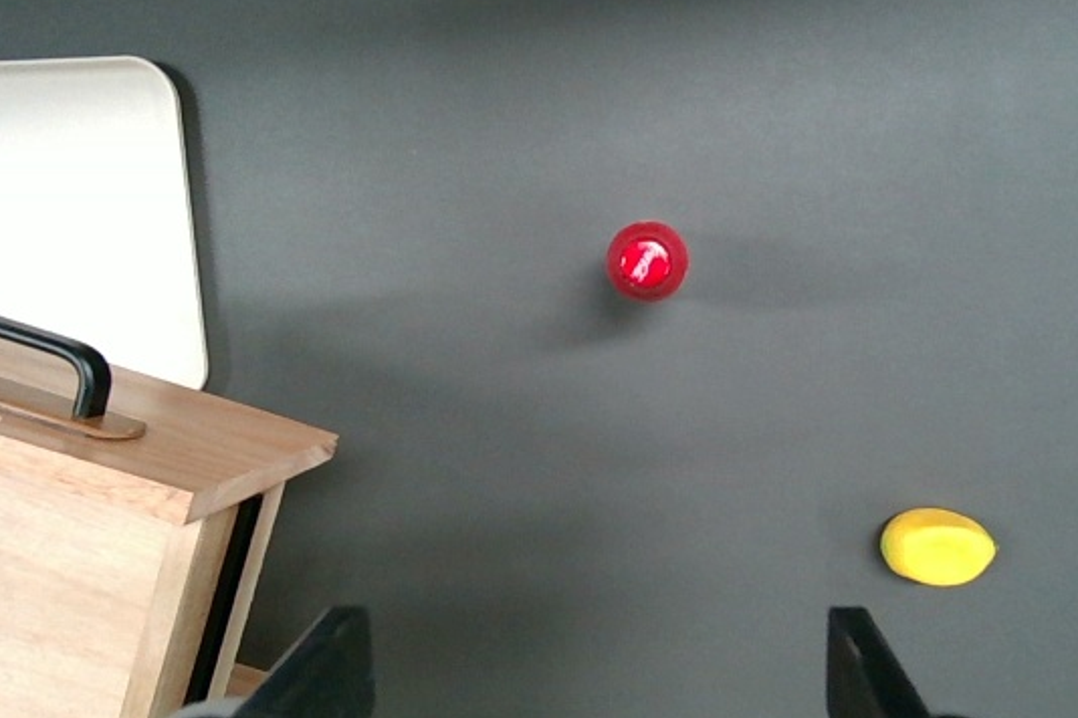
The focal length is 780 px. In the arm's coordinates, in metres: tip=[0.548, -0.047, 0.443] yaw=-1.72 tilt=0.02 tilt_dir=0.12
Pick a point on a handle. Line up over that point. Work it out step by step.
Handle: at (89, 364)
Going straight down, the gripper lands at: (633, 361)
Error right in the picture ≈ -0.237 m
Error up in the picture ≈ 0.035 m
Picture right, in the arm's axes = (cos(yaw), sin(yaw)) = (cos(-1.72), sin(-1.72)) = (-0.149, -0.989)
Picture up, in the arm's axes = (-sin(yaw), cos(yaw)) = (0.989, -0.149)
Move = error right * picture right + error up * picture up = -0.237 * (-0.149, -0.989) + 0.035 * (0.989, -0.149) = (0.070, 0.229) m
Goal = tip + move = (0.548, -0.047) + (0.070, 0.229) = (0.618, 0.182) m
Distance to move = sqrt(0.070^2 + 0.229^2) = 0.239 m
Lined up to begin with (within 0.02 m)? 0.239 >= 0.02, so no
